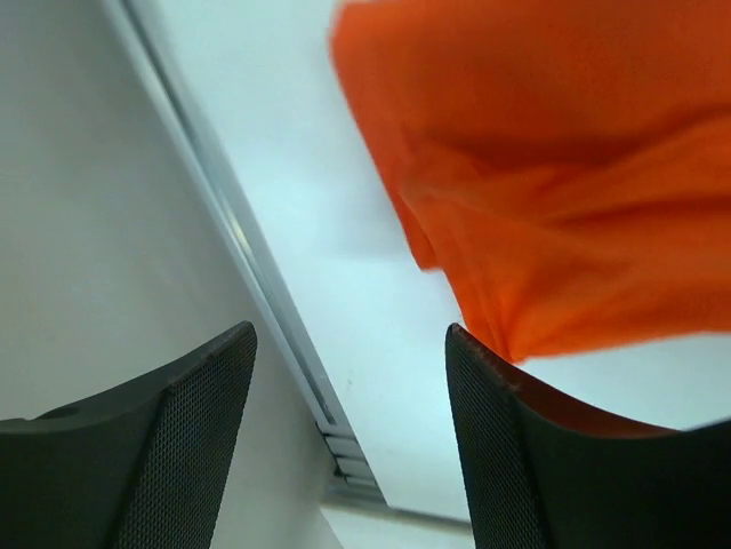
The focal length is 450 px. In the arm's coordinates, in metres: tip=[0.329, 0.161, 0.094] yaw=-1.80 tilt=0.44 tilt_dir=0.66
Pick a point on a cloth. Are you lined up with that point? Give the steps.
Cloth: pixel (571, 184)
Spot straight below the gripper: (411, 224)
Error right in the picture ≈ 0.063 m
Error up in the picture ≈ 0.031 m
Picture right, in the arm's axes = (cos(yaw), sin(yaw)) = (cos(-1.80), sin(-1.80)) = (-0.227, -0.974)
Picture up, in the arm's axes = (-sin(yaw), cos(yaw)) = (0.974, -0.227)
Move = error right × picture right + error up × picture up = 0.063 × (-0.227, -0.974) + 0.031 × (0.974, -0.227) = (0.016, -0.068) m
Target = tip + move = (0.329, 0.161) + (0.016, -0.068) = (0.345, 0.093) m
Distance to move = √(0.016² + (-0.068)²) = 0.070 m
Lined up (within 0.02 m)? 0.070 ≥ 0.02, so no
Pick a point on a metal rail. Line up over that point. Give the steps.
Metal rail: pixel (246, 257)
Spot straight below the gripper: (411, 224)
Error right in the picture ≈ -0.106 m
Error up in the picture ≈ -0.049 m
Picture right, in the arm's axes = (cos(yaw), sin(yaw)) = (cos(-1.80), sin(-1.80)) = (-0.227, -0.974)
Picture up, in the arm's axes = (-sin(yaw), cos(yaw)) = (0.974, -0.227)
Move = error right × picture right + error up × picture up = -0.106 × (-0.227, -0.974) + (-0.049) × (0.974, -0.227) = (-0.024, 0.114) m
Target = tip + move = (0.329, 0.161) + (-0.024, 0.114) = (0.305, 0.275) m
Distance to move = √((-0.024)² + 0.114²) = 0.116 m
Lined up to begin with (within 0.02 m)? 0.116 ≥ 0.02, so no
